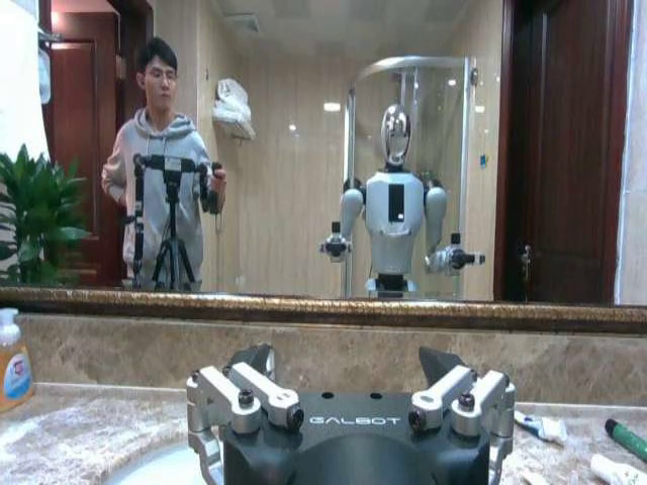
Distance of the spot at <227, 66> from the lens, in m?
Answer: About 2.250 m
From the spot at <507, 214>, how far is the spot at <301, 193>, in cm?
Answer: About 179.4 cm
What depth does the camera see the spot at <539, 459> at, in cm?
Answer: About 35.6 cm
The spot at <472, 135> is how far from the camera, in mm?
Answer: About 1194 mm
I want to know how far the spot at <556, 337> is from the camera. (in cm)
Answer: About 46.3 cm
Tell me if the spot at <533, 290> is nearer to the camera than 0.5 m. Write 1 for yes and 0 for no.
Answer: 0
